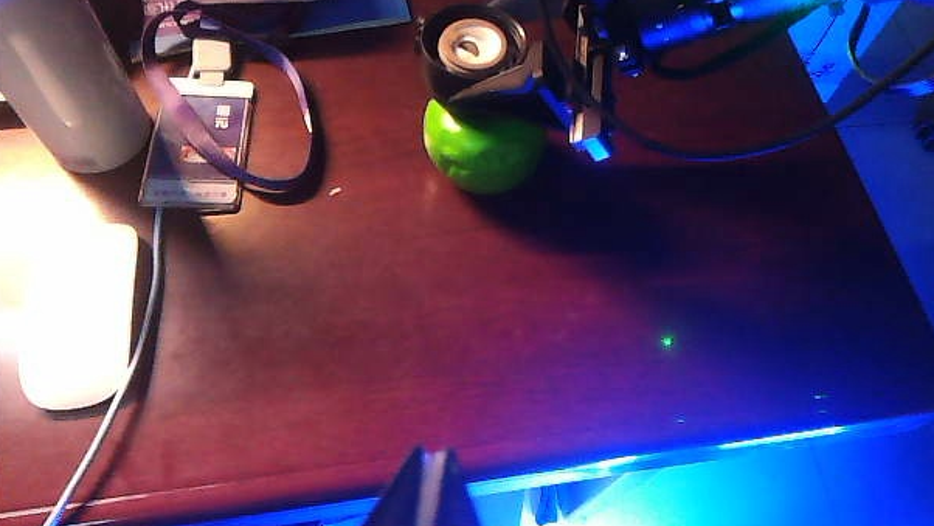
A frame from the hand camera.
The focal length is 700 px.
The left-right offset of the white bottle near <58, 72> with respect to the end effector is 9.4 inches left.
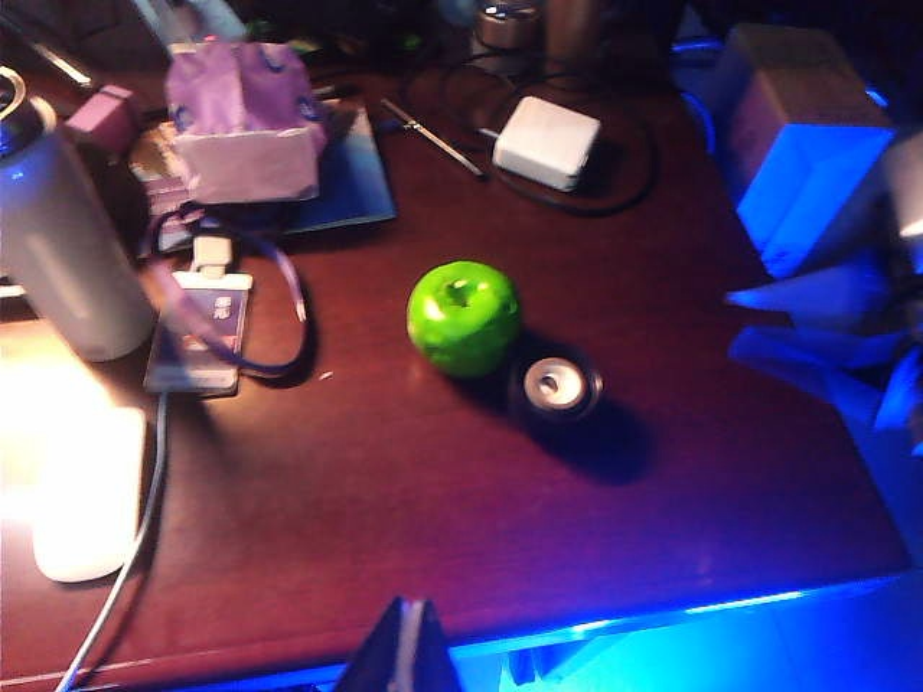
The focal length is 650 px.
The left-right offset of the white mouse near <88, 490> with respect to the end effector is 9.1 inches left.
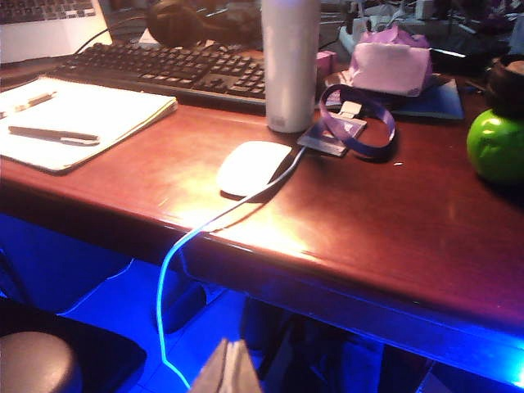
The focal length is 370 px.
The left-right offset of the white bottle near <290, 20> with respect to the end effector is 1.1 inches right.
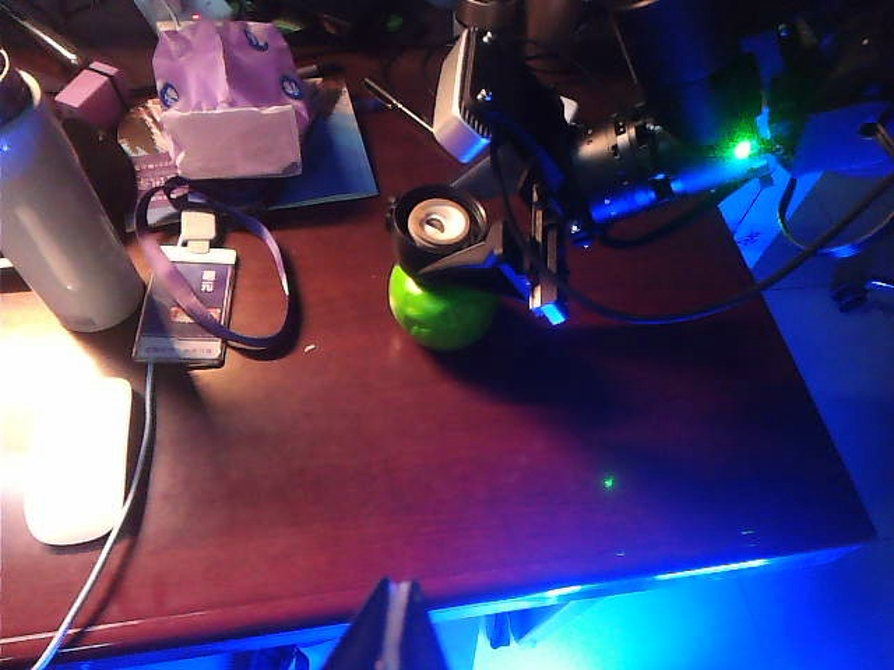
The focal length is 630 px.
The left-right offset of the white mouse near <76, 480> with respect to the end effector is 9.2 inches left.
